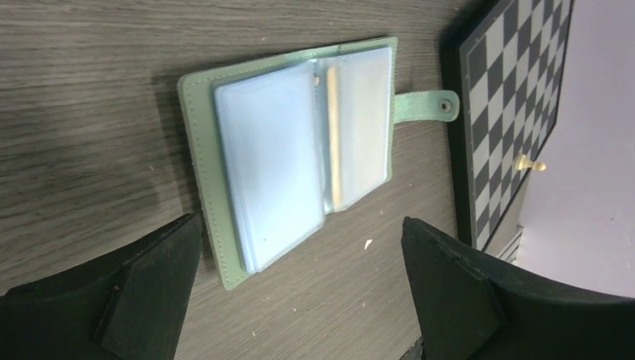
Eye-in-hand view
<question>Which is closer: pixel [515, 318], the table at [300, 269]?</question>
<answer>Pixel [515, 318].</answer>
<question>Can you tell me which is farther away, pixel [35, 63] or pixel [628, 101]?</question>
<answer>Pixel [628, 101].</answer>
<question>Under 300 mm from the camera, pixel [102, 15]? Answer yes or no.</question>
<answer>Yes.</answer>
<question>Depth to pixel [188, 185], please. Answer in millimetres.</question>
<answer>162 mm.</answer>
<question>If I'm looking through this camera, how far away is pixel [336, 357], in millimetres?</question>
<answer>311 mm.</answer>
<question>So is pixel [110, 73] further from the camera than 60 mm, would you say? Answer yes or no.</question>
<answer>Yes.</answer>
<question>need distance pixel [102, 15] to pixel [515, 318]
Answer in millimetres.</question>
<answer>146 mm.</answer>
